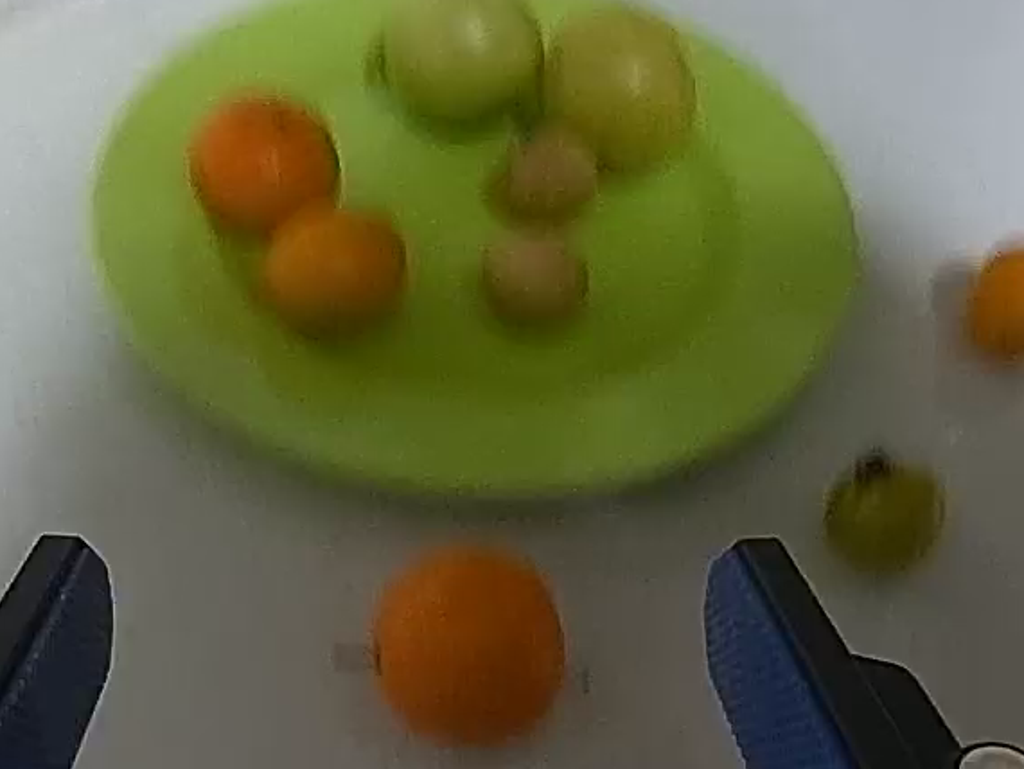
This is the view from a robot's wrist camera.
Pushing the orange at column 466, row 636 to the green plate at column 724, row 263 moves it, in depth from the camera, farther
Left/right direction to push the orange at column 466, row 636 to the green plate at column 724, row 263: right.
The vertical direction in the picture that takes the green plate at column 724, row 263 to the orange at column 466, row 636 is down.
